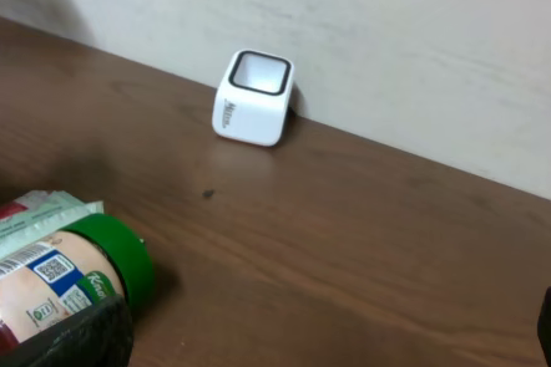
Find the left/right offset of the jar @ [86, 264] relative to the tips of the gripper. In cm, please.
Looks like 13.3 centimetres to the left.
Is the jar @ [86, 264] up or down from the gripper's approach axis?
Go down.
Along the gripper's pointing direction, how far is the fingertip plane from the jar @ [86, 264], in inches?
4.3 inches more.
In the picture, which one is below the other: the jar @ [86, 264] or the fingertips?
The fingertips appear below the jar @ [86, 264] in the picture.
